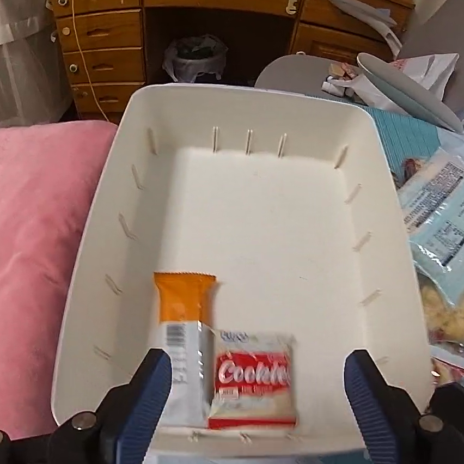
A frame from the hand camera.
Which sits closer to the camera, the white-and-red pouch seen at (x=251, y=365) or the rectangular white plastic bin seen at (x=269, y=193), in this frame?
white-and-red pouch
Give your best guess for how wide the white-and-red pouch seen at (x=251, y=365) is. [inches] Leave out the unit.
2.4
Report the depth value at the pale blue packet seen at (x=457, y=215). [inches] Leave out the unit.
11.4
